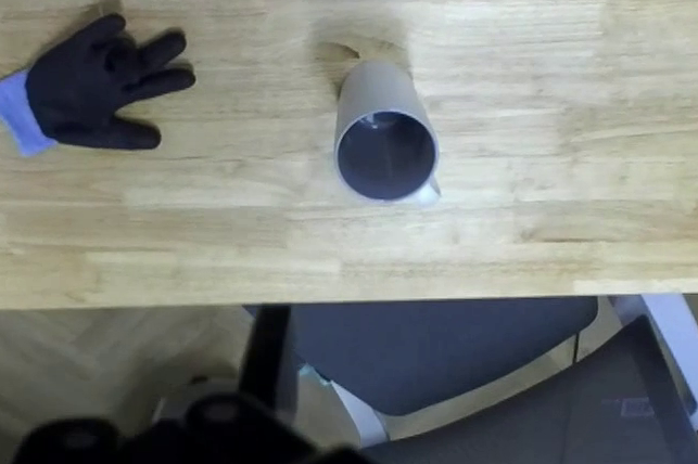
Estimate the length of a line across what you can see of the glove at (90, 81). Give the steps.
Real size ~ 11.2 cm
Edge pixels: (65, 40), (132, 148)
Size in the image = sqrt((132 - 65)**2 + (148 - 40)**2) = 127 px
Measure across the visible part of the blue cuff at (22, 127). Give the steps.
Real size ~ 7.2 cm
Edge pixels: (1, 80), (35, 154)
Size in the image = sqrt((35 - 1)**2 + (154 - 80)**2) = 81 px
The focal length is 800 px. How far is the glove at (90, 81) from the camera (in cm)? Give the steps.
Distance from the camera = focal length * real size / size in the image = 800 * 11.2 / 127 = 70.6 cm
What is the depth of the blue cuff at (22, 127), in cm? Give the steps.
Distance from the camera = focal length * real size / size in the image = 800 * 7.2 / 81 = 71.1 cm
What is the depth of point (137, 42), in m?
0.706
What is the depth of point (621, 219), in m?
0.829
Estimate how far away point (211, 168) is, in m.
0.775
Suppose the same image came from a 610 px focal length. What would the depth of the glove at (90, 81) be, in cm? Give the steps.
Distance from the camera = focal length * real size / size in the image = 610 * 11.2 / 127 = 53.8 cm
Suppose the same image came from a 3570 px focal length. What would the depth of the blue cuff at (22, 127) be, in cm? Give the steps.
Distance from the camera = focal length * real size / size in the image = 3570 * 7.2 / 81 = 317.3 cm
